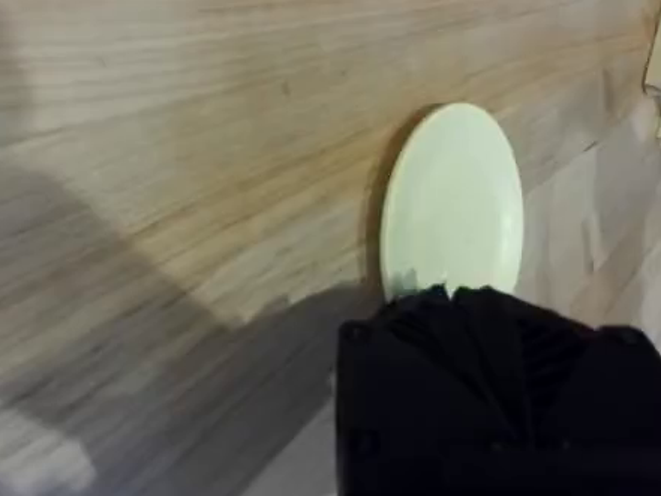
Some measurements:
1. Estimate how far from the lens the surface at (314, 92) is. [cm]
18.1 centimeters.
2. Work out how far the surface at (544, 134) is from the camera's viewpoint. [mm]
318 millimeters.
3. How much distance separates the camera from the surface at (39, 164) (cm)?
12.0 centimeters.
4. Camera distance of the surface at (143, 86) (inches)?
5.4 inches.
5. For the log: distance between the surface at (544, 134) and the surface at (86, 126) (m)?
0.265 meters.
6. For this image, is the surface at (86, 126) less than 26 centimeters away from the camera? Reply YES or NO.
YES.
